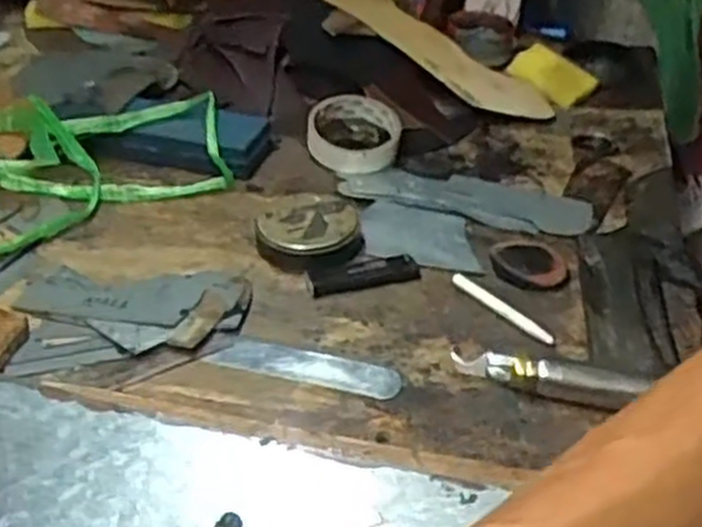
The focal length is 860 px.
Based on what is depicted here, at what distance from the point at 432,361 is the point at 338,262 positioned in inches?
4.60

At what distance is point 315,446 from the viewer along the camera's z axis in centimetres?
45.7

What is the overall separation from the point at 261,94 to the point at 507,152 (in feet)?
0.845

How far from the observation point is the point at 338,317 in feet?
1.923

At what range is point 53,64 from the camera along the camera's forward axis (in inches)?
36.68

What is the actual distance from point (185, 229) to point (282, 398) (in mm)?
201

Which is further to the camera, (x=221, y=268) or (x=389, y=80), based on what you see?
(x=389, y=80)

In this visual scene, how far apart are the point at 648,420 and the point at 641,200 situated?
43.5 cm

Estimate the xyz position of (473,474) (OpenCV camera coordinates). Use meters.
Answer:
(0.062, 0.108, 0.443)

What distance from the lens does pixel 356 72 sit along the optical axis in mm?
894

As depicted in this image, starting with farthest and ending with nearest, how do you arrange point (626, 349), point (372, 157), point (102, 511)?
point (372, 157) → point (626, 349) → point (102, 511)

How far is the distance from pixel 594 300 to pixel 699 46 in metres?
0.424

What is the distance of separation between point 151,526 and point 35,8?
76.1cm

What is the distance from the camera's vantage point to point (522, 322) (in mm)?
579

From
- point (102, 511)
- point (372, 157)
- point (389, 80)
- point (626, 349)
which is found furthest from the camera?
point (389, 80)

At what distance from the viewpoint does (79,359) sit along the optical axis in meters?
0.545

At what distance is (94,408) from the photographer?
473 mm

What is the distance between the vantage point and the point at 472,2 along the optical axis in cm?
102.8

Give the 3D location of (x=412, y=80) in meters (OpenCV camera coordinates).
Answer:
(0.063, -0.189, 0.891)

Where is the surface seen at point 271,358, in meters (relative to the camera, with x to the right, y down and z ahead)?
(-0.051, 0.061, 0.549)

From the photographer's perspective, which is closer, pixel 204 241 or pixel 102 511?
pixel 102 511

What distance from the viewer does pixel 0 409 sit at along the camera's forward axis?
0.475 metres

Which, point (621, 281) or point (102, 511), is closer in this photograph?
point (102, 511)
